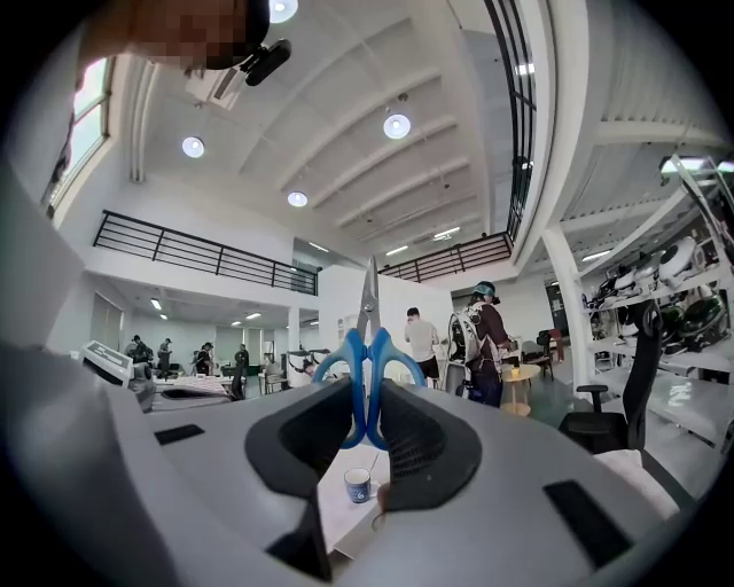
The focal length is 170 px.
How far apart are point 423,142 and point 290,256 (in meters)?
5.35

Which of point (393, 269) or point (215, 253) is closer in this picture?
point (215, 253)

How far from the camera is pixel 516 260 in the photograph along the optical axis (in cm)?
351.1

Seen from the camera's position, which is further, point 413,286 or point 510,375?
point 413,286

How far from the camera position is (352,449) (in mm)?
624

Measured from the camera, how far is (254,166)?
3924mm

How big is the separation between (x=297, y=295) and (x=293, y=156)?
4.09 m

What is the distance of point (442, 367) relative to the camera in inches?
117.63

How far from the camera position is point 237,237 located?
155.45 inches

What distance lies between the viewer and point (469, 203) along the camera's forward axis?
593.3 cm

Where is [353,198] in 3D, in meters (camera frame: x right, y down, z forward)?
(-0.562, -3.655, 5.955)

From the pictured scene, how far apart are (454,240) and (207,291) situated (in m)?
9.45

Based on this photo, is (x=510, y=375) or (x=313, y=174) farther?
(x=313, y=174)

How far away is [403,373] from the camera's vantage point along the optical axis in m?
3.21

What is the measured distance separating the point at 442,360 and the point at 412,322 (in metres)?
1.24

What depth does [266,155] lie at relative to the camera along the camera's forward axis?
145.24 inches

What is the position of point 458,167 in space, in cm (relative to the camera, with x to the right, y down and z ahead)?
(287.2, -416.1, 447.7)
